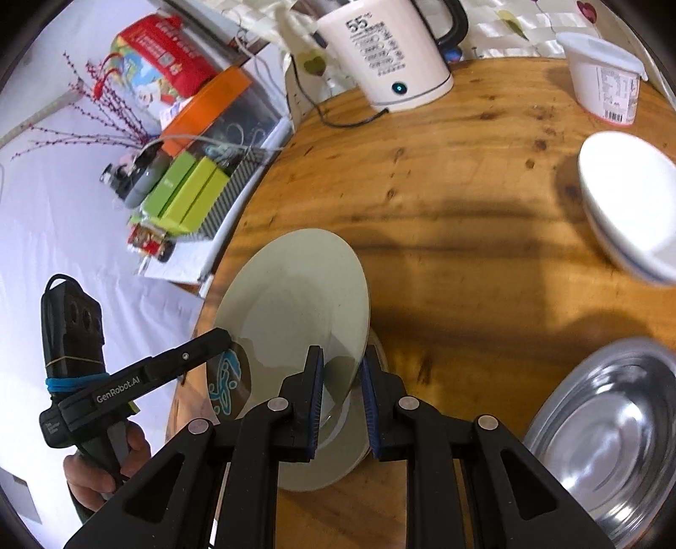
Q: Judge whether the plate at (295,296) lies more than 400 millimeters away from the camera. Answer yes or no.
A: no
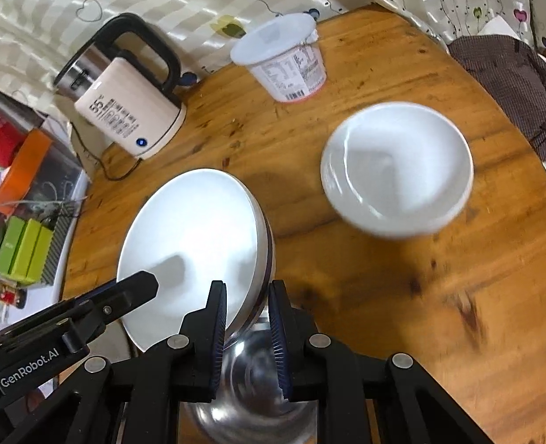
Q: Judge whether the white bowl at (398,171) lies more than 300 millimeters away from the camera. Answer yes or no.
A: no
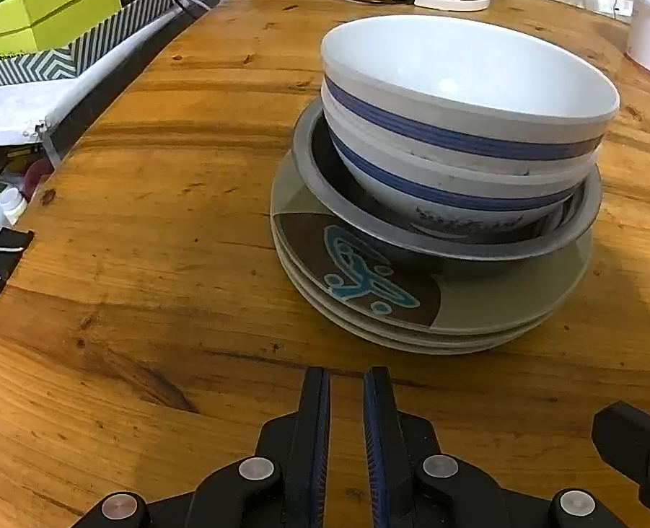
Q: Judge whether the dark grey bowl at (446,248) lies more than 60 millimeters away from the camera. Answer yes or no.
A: yes
